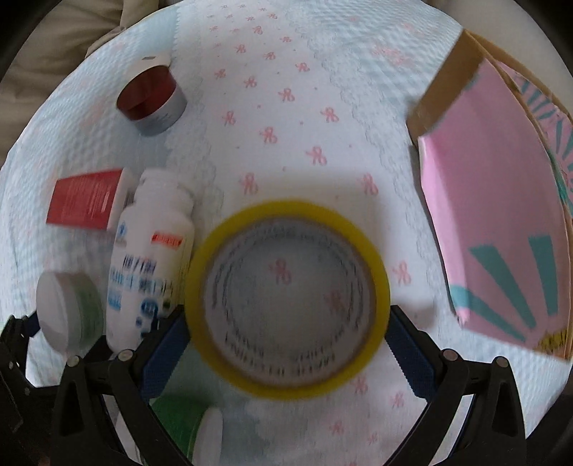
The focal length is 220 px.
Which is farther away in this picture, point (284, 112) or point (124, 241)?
point (284, 112)
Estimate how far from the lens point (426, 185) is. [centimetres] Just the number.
11.3
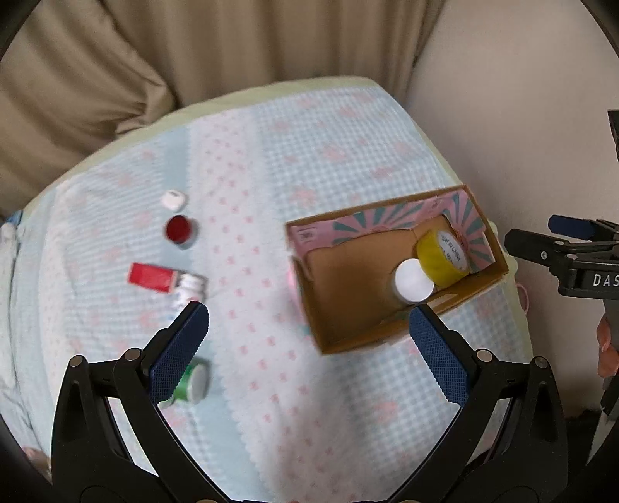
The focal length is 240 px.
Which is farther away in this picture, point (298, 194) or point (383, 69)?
point (383, 69)
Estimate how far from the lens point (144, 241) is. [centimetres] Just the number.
38.4
